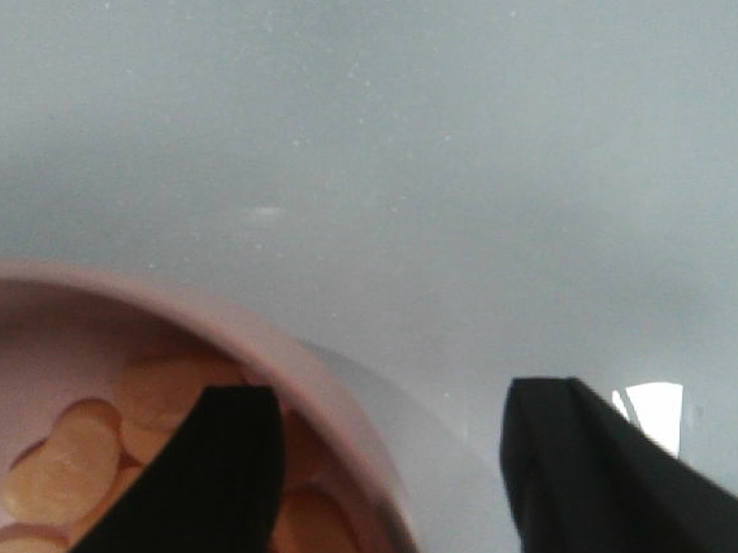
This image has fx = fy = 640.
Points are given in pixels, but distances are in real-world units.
* **spatial distance the spot at [542, 60] to the spot at [118, 72]:** 3.9 inches.
* **closer to camera (the spot at [556, 462] vs the spot at [107, 103]):** The spot at [556, 462].
* **Euclidean the spot at [107, 103]–the spot at [477, 500]:** 5.2 inches.
* **the spot at [556, 462] to the spot at [218, 378] dist:** 3.3 inches.
* **the spot at [96, 49] z distance from camera:** 6.1 inches.
